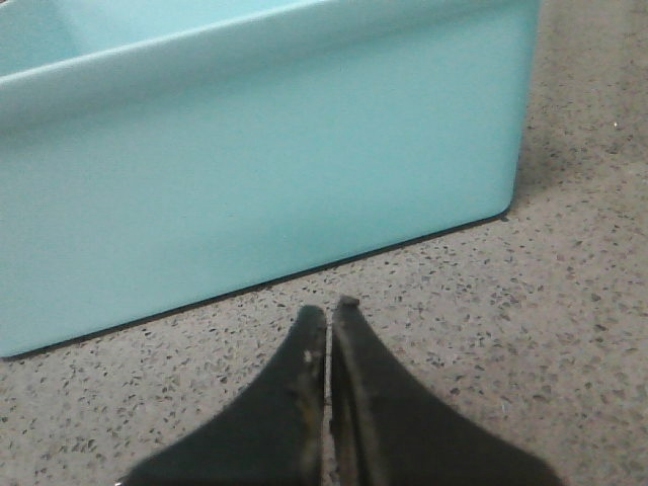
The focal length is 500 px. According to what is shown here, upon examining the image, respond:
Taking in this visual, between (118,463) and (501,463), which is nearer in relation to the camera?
(501,463)

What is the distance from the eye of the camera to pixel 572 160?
0.234m

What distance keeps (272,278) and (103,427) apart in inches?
2.98

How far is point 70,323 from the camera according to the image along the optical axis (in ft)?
0.607

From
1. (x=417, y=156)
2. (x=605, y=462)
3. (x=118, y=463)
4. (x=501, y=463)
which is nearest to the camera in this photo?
(x=501, y=463)

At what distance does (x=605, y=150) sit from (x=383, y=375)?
0.674 ft

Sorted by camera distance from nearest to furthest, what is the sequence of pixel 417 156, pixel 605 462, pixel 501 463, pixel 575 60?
pixel 501 463, pixel 605 462, pixel 417 156, pixel 575 60

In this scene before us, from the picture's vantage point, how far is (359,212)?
185mm

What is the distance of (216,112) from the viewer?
15.1cm

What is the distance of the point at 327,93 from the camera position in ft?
0.510

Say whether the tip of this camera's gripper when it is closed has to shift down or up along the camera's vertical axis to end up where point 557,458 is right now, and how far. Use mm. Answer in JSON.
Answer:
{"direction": "down", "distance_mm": 27}

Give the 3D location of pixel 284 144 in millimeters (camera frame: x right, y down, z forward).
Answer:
(-13, -26, 162)

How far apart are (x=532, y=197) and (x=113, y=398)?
0.595 feet

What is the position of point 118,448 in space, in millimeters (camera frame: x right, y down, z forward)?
(-63, 69, 154)

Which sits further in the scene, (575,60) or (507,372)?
(575,60)

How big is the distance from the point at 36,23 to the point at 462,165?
1.007 feet

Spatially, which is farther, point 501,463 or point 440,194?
point 440,194

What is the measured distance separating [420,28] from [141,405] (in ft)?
0.487

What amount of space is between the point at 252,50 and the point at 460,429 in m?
0.115

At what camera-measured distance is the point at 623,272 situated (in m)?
0.174

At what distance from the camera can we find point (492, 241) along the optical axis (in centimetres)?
19.8

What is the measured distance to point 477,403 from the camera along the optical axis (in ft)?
0.475

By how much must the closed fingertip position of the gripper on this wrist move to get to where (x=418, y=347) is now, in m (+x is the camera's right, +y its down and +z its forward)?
(0.031, 0.008, 0.048)

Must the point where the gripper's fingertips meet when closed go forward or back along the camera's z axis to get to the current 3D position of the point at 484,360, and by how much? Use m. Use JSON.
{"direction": "forward", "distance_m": 0.039}

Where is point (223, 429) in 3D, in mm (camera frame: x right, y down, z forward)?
(-12, 25, 60)

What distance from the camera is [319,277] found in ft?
0.652

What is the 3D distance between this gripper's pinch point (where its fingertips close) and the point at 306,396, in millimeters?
44
